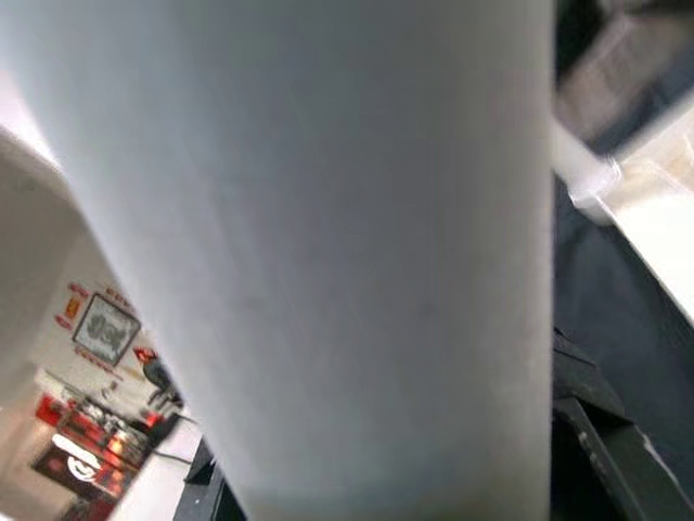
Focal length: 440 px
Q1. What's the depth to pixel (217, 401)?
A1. It's about 5.7 cm away.

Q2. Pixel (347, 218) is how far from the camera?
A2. 4.5 cm or so.

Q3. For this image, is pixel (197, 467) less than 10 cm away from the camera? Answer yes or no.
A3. yes

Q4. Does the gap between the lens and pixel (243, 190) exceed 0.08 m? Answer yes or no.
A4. no

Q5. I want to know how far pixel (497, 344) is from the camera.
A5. Depth: 5.5 cm.

